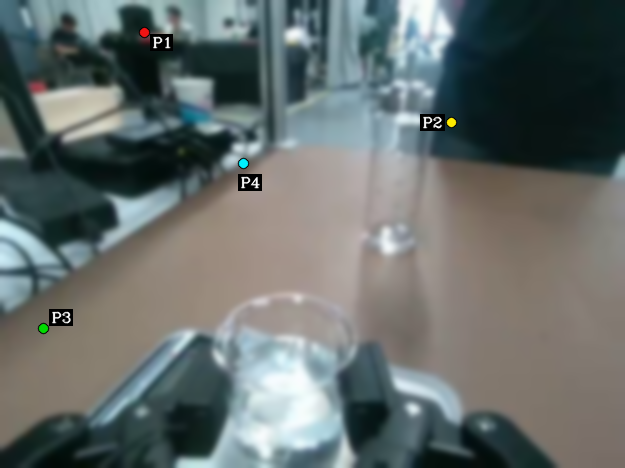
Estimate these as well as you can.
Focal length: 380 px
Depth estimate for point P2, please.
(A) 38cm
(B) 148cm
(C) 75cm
C

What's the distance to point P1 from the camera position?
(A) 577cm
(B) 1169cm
A

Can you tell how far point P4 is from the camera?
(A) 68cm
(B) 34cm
A

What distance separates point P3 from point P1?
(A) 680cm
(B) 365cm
A

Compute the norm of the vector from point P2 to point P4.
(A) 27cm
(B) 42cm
B

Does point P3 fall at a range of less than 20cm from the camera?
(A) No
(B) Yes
A

